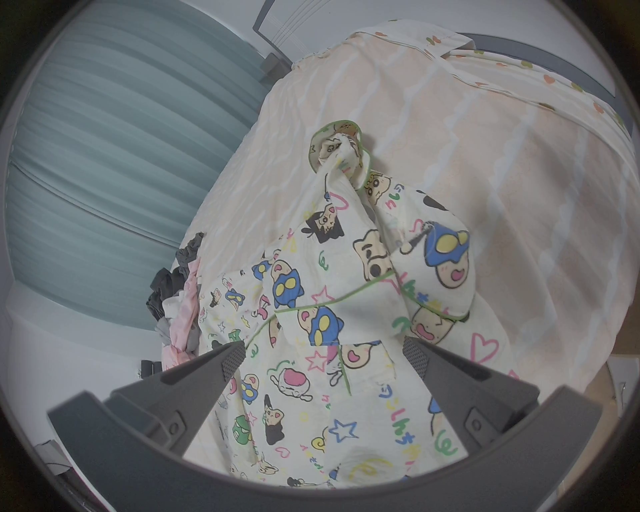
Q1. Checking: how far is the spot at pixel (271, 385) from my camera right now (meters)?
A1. Somewhere near 0.179m.

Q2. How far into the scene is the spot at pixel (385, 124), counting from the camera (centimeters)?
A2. About 18.6cm from the camera.

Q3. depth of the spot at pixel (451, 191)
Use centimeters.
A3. I'd say 12.6cm.

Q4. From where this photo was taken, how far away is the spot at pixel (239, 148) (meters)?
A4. Close to 0.846m.

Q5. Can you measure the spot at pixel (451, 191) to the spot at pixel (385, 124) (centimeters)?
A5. 13.4cm

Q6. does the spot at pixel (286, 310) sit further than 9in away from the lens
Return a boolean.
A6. False

